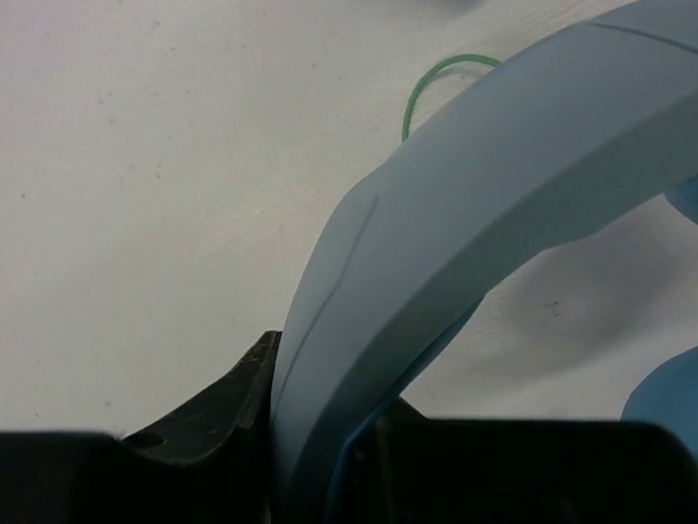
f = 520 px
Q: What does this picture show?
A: A close-up of a smooth, pale grey-blue curved object between dark gripper fingers, above a whitish surface.
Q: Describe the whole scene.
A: A thick, pale curved band runs from the bottom of the view up to the top right, with black gripper parts on either side of its lower end. Behind it is an off-white surface with small dark specks and soft shadows. A bit of thin green cord or band shows near the top, and rounded blue shapes are partly visible at the right.
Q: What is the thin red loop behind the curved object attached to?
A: The thin loop is green, not red, and what it's attached to can't be seen.
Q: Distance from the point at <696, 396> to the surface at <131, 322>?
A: Around 0.312 meters, point to point.
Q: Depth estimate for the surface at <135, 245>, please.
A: Approximately 0.333 meters.
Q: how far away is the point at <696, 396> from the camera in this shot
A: The point at <696, 396> sits about 0.175 meters away.
